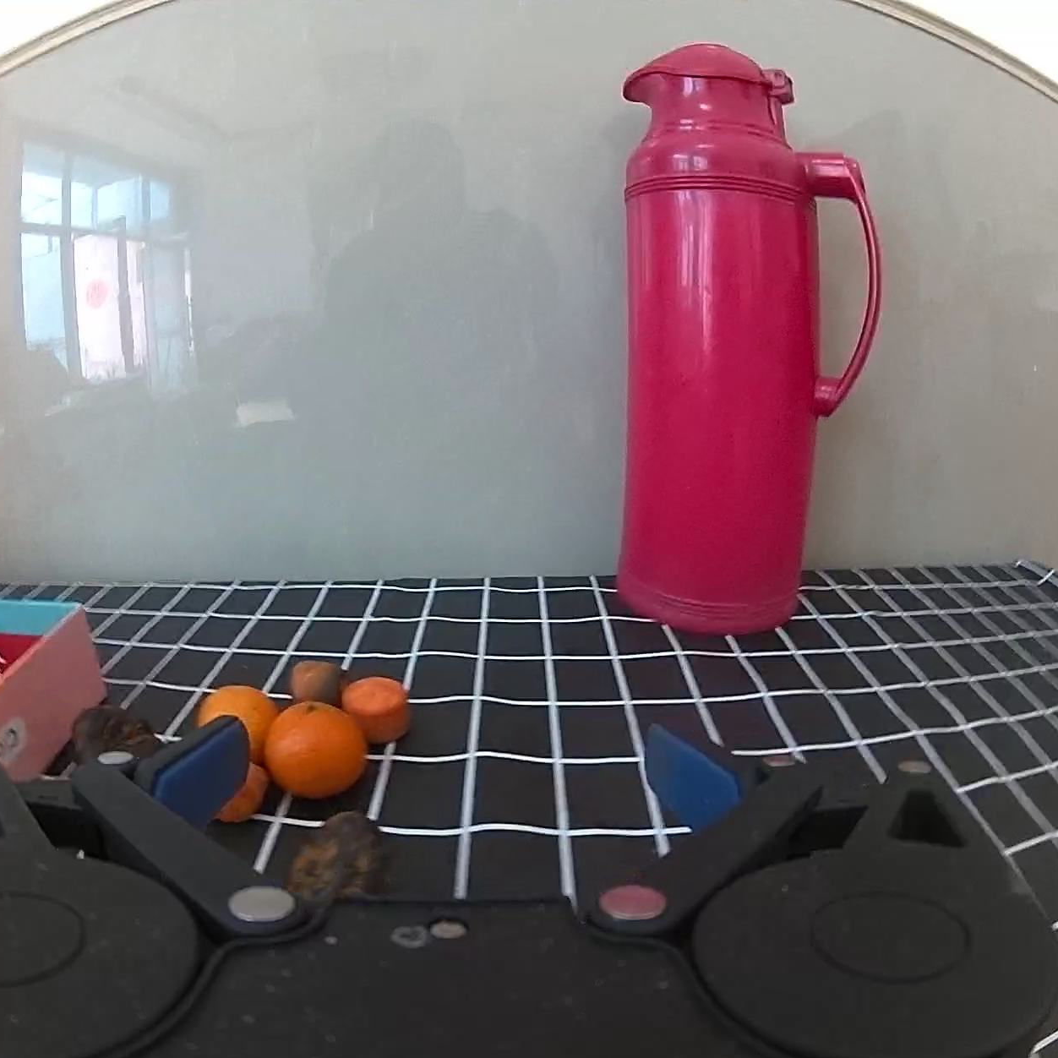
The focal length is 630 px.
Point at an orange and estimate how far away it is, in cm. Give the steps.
Pixel: (316, 745)
Edges: (266, 749), (366, 749)
Apparent span = 366 − 266 = 100 px
True span ≈ 4.2 cm
Depth = focal length × true span ÷ apparent span = 630 × 4.2 ÷ 100 = 26.5 cm
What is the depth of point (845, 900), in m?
0.049
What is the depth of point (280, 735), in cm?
24.7
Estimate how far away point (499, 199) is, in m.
0.399
